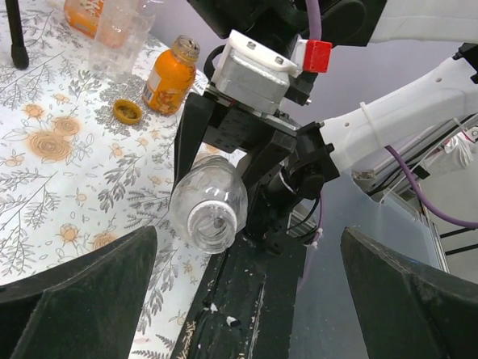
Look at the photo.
Relative to where the hand is now, is the bottle at 169,84 left or right?
left
The bottle at 169,84 — depth?
47.3 centimeters
